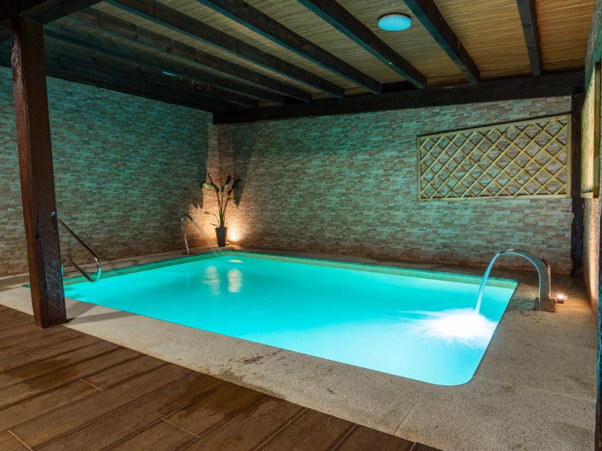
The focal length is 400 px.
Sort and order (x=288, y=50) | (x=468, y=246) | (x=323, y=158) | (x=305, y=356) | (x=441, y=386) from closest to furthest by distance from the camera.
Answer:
(x=441, y=386)
(x=305, y=356)
(x=288, y=50)
(x=468, y=246)
(x=323, y=158)

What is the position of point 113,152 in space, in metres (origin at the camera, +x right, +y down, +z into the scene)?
(-2.97, -1.15, 6.22)

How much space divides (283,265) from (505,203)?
127 inches

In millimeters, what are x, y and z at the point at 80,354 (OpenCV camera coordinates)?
(-1345, 785, 2389)

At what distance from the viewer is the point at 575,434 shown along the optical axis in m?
1.49

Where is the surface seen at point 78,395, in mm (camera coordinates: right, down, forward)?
(-1073, 818, 1889)

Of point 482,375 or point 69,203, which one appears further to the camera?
point 69,203

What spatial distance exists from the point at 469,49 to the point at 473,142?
1.27 meters

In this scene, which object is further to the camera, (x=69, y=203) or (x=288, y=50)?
(x=69, y=203)

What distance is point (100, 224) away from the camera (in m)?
6.06

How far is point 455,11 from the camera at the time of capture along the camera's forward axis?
354 centimetres

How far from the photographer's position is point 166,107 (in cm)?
694

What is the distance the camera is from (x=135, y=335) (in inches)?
106

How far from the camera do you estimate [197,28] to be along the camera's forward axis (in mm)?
3811

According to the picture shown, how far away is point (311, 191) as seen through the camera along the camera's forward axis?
679 centimetres

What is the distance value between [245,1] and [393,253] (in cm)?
402

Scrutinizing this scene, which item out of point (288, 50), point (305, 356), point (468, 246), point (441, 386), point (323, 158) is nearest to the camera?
point (441, 386)

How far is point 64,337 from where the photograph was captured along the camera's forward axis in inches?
105

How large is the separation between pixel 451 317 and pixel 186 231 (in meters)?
5.02

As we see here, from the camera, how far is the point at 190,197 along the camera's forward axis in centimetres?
740

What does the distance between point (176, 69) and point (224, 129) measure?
2767 mm

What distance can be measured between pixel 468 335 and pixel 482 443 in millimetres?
2201

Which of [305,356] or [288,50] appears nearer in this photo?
[305,356]
